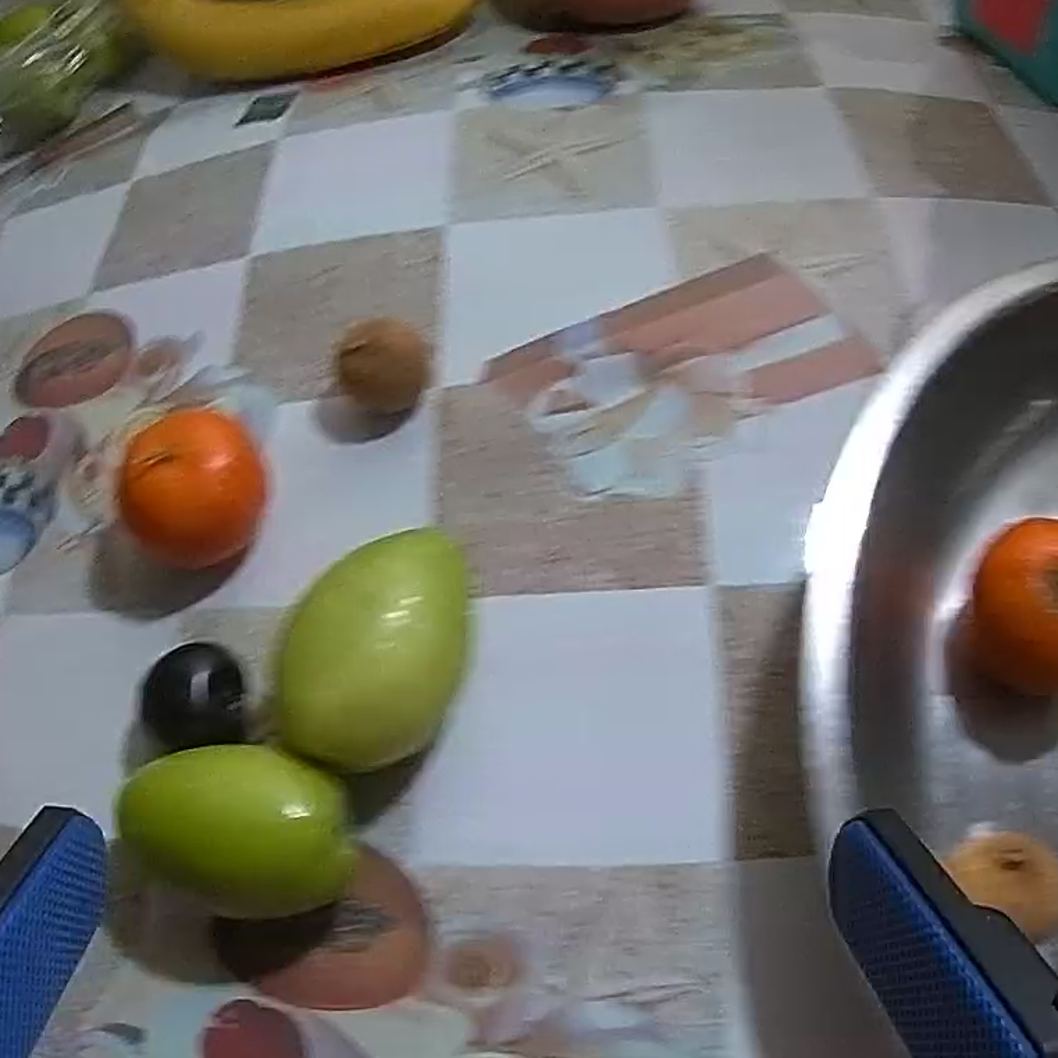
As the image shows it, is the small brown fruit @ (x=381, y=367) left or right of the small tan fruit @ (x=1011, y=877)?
left
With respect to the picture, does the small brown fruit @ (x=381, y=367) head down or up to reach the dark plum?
down
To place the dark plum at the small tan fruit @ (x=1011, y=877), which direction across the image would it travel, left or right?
right
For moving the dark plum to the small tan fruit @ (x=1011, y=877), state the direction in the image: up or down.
down
